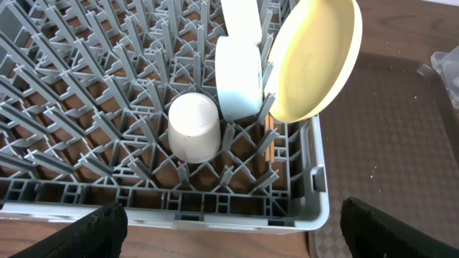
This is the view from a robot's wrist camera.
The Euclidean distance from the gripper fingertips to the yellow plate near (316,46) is 290 millimeters.
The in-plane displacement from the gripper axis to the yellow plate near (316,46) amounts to 116 millimeters right and 35 millimeters up.
